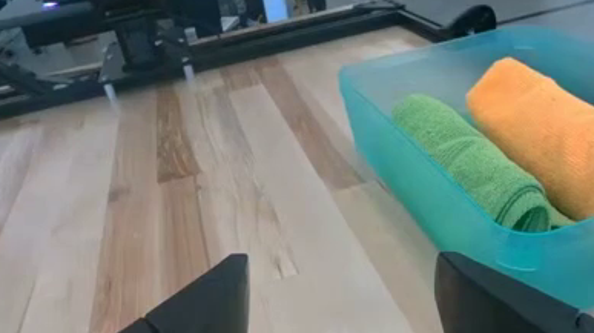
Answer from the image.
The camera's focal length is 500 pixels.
<question>I want to know how far the point at (146, 258) is from the point at (298, 244). I need it in meters.</question>
<answer>0.108 m</answer>
<question>Say how far the point at (45, 186) is from the point at (235, 313). I need it in meters.</question>
<answer>0.444 m</answer>
<question>how far the point at (72, 266) from the point at (137, 257)
I need it in meters.</question>
<answer>0.048 m</answer>
<question>How far back is the point at (137, 257) relative to the point at (235, 313), as seen by the camera (meters)?</question>
<answer>0.261 m</answer>
